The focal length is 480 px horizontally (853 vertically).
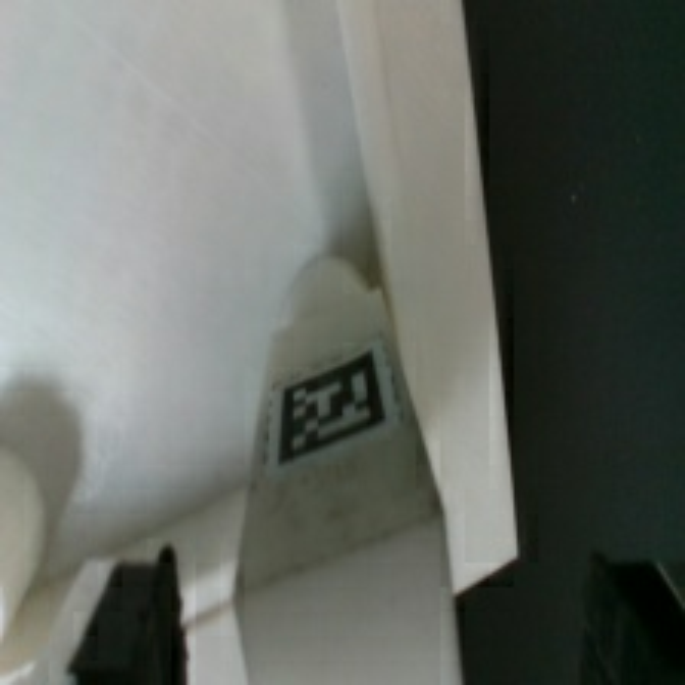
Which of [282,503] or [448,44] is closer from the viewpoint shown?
[282,503]

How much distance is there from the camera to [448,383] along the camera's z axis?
13.8cm

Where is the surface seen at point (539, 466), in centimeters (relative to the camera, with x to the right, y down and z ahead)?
(7.2, 2.7, 18.1)

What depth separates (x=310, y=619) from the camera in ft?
0.23

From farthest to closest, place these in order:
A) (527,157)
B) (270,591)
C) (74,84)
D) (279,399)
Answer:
(527,157), (74,84), (279,399), (270,591)

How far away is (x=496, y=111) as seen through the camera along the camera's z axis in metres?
0.15

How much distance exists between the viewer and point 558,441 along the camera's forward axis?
18.0 cm

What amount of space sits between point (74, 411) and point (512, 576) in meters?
0.16

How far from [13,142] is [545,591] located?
20.2cm

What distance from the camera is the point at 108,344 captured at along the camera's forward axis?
151mm

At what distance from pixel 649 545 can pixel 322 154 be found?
15.7cm

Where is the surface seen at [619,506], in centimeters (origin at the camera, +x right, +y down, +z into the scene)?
(10.6, 3.7, 18.8)

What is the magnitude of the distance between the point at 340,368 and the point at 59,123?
3.69 inches

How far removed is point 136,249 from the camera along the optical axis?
14.6 centimetres

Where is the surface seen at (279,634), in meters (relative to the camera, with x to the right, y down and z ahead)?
(-0.010, 0.025, 0.071)

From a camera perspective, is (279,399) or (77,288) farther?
(77,288)

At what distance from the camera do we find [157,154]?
142 mm

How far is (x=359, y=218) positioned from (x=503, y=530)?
71 millimetres

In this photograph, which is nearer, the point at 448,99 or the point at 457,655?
the point at 457,655

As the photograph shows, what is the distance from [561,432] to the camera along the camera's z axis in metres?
0.18

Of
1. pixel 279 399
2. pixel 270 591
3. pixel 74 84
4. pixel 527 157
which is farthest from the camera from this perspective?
pixel 527 157

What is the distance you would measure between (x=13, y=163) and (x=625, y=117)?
0.19 metres

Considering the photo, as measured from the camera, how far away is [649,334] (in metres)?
0.18
